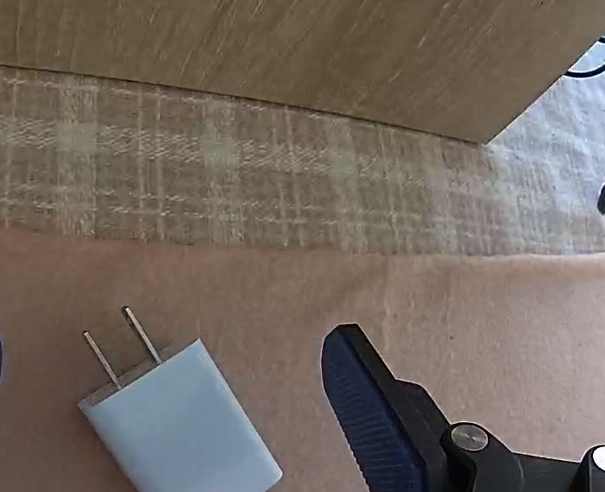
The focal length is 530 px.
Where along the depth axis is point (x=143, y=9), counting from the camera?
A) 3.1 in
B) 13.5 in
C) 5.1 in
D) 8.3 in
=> C
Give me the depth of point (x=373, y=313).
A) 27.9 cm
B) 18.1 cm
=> B
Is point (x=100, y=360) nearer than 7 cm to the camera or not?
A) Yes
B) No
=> B
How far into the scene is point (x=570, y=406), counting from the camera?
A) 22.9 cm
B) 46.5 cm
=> A
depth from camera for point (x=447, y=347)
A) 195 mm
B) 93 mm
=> A
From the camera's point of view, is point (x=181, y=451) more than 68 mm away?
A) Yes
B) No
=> A
